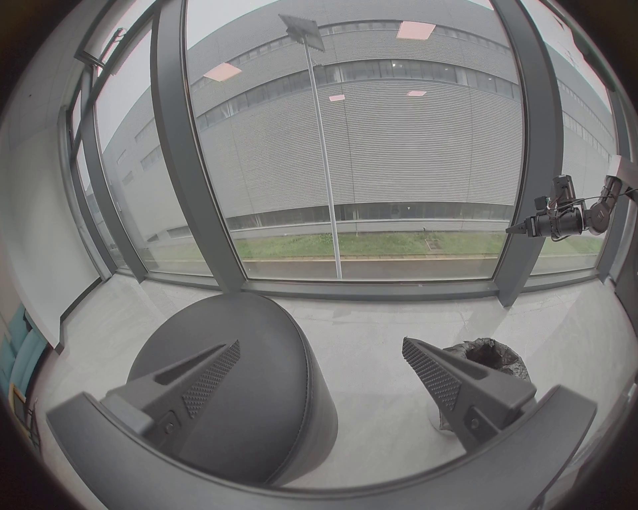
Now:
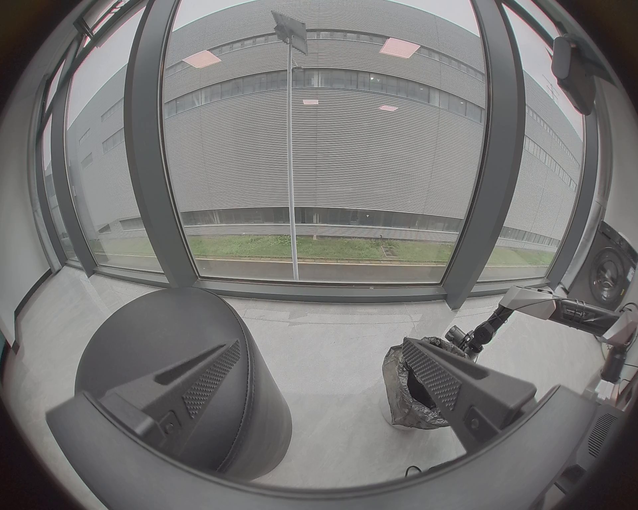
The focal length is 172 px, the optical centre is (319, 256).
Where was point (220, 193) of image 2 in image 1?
[260, 198]
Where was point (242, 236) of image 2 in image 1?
[284, 238]
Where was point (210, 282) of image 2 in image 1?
[257, 284]
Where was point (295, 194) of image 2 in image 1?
[333, 191]
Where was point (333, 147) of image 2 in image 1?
[367, 140]
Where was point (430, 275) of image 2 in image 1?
[480, 269]
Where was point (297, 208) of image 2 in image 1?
[336, 206]
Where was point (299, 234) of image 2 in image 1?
[341, 231]
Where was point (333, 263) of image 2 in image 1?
[377, 260]
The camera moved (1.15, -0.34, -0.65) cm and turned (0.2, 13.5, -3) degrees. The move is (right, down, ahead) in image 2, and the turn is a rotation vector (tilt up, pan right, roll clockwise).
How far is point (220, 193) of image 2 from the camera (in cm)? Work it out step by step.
In image 1: (260, 198)
Lens distortion: too large to triangulate
Depth ≈ 65.5 cm
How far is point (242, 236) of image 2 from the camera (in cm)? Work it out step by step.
In image 1: (284, 238)
Lens distortion: small
Without the rotation = (284, 238) rotated by (-0.2, -13.5, 3) degrees = (240, 234)
Shift in x = 240 − 242 = -2 px, too small to triangulate
Depth ≈ 75.8 cm
